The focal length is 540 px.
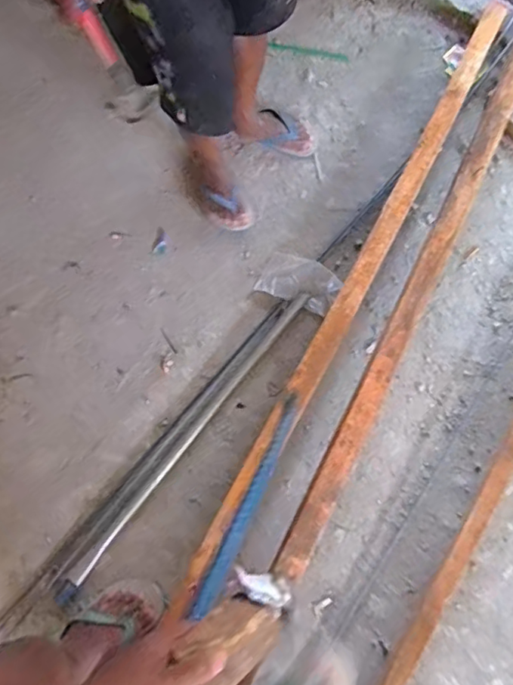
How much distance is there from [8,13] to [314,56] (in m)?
1.042

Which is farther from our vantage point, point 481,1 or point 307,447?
point 481,1

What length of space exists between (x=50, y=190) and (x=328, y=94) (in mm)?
816

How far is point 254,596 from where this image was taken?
57.9 cm

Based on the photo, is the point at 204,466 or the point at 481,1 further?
the point at 481,1

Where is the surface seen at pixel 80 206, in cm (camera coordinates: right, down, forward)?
(-47.5, -37.1, 148.8)

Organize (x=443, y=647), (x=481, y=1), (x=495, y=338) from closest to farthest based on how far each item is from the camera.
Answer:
(x=443, y=647) < (x=495, y=338) < (x=481, y=1)

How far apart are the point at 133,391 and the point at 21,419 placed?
0.890ft

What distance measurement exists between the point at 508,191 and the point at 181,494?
3.540 ft

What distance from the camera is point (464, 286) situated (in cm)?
129.7

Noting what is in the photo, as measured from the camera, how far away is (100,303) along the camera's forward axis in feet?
4.577

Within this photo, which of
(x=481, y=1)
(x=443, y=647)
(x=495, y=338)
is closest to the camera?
(x=443, y=647)

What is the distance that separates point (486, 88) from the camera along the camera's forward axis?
136.9 cm

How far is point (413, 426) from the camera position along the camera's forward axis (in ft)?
4.075

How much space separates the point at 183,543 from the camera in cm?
124.1

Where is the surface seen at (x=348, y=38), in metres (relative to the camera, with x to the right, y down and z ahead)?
(0.270, -0.892, 1.501)

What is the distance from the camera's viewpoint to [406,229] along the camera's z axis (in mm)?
1324

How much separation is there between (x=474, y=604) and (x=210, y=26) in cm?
121.0

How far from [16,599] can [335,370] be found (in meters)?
0.833

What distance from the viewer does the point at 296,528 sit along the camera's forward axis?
3.737 ft

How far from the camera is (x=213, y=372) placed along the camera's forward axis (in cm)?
131.4

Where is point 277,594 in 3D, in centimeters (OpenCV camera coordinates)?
(2.4, 25.5, 58.7)

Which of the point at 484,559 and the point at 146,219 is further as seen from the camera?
the point at 146,219
